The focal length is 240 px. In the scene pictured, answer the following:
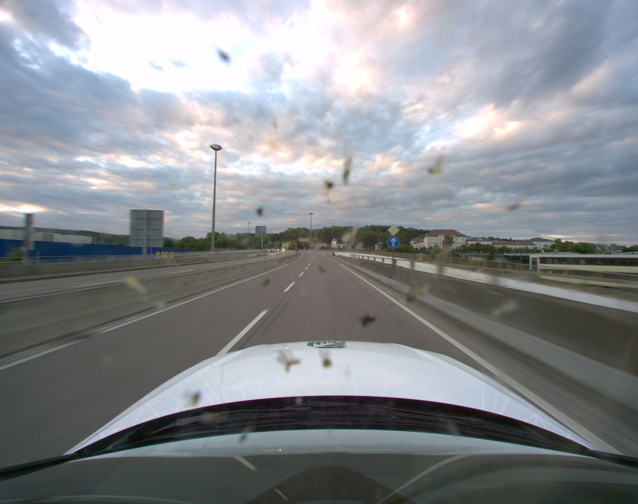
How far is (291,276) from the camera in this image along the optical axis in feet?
49.4

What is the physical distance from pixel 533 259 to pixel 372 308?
282 feet

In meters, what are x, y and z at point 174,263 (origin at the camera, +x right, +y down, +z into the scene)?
(-14.99, 1.30, 24.08)

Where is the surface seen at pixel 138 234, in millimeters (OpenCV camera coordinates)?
(-17661, -1521, 22745)

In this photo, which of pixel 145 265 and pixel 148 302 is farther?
pixel 145 265

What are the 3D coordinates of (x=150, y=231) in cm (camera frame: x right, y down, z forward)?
(-1658, -176, 2281)

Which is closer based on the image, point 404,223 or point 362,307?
point 362,307

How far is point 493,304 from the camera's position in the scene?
15.4 ft

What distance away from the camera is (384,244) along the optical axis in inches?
470

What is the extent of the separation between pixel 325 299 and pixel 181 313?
4.07 meters

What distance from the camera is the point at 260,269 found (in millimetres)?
20132

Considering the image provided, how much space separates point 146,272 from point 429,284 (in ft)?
60.5

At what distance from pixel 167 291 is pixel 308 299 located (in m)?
5.06

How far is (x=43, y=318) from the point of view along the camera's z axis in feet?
15.6

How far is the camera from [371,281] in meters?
12.1

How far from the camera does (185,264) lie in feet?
82.1

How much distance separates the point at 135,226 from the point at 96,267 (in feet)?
27.0

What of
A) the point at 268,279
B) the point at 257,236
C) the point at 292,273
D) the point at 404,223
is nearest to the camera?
the point at 404,223

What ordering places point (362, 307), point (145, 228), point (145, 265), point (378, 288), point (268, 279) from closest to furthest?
point (362, 307)
point (378, 288)
point (268, 279)
point (145, 265)
point (145, 228)

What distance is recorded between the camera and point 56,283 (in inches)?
427

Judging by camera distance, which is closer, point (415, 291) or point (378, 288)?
point (415, 291)

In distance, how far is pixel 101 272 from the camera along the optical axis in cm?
1541

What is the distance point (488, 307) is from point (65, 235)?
96588mm
